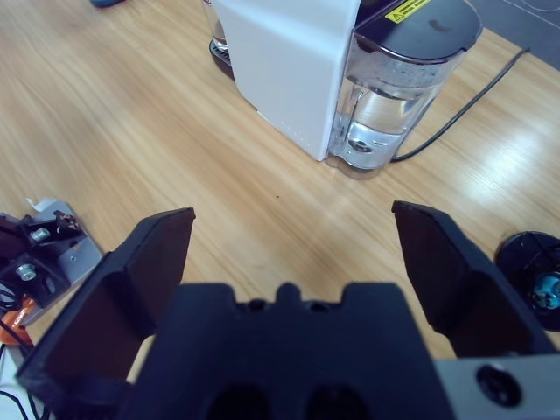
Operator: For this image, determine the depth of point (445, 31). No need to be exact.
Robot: 19 cm
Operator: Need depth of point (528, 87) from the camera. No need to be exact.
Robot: 39 cm
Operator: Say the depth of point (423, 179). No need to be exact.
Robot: 33 cm
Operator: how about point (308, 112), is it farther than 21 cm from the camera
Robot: yes
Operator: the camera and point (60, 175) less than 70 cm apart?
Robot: yes
